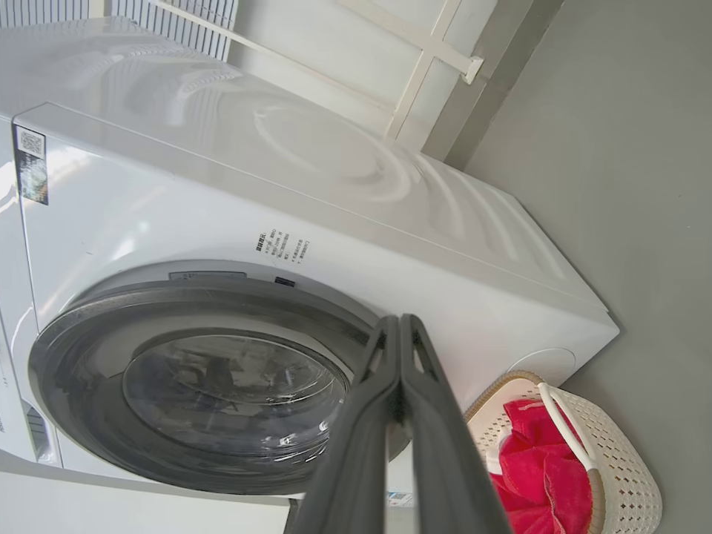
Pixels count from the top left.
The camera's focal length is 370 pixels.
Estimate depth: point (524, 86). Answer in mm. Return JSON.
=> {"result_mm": 930}
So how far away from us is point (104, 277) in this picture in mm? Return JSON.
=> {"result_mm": 402}
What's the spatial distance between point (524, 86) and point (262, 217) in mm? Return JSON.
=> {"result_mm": 904}
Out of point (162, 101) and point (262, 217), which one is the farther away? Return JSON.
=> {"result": "point (162, 101)"}
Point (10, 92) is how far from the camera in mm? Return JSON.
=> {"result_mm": 335}
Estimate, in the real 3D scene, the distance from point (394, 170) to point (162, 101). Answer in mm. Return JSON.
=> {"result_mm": 323}
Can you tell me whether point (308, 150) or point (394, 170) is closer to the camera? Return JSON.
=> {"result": "point (308, 150)"}
